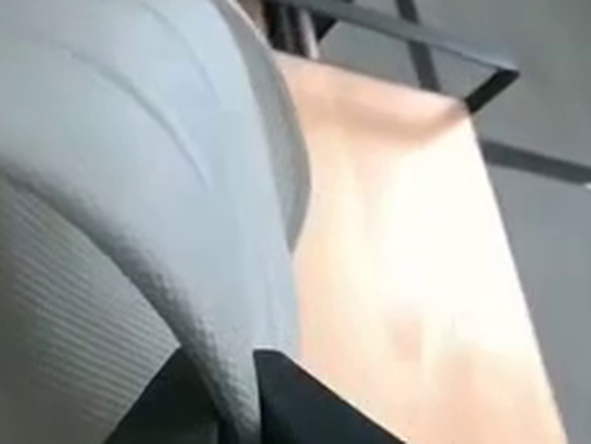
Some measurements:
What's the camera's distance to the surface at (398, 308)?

Close to 13.3 inches.

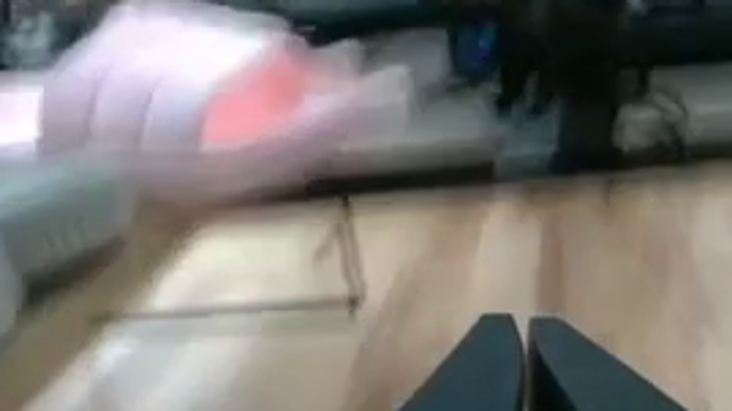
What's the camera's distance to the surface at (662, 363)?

Close to 14.7 inches.

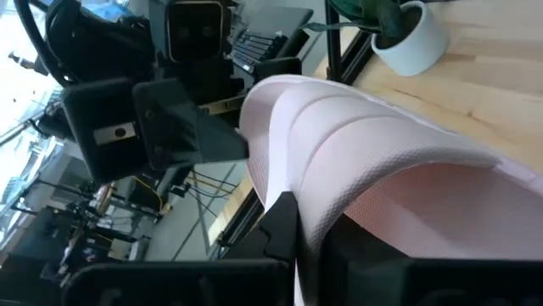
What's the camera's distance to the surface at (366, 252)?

Close to 2.4 inches.

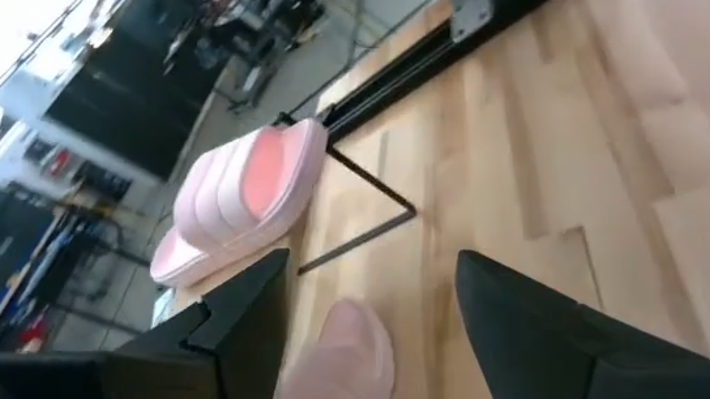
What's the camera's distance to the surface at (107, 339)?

Close to 122.0 inches.

